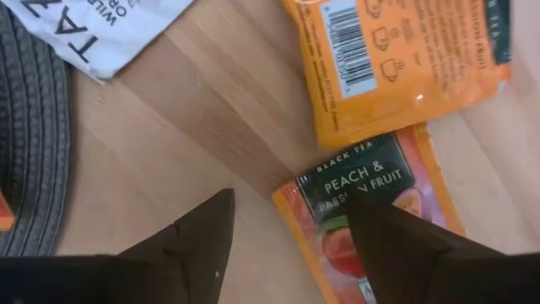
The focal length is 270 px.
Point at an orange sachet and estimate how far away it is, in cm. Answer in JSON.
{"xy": [396, 62], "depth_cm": 9.4}
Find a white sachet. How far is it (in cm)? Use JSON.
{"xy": [102, 24], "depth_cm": 8.6}
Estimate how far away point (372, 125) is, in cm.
9.7
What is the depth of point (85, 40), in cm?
8.7
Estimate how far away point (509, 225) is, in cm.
11.7
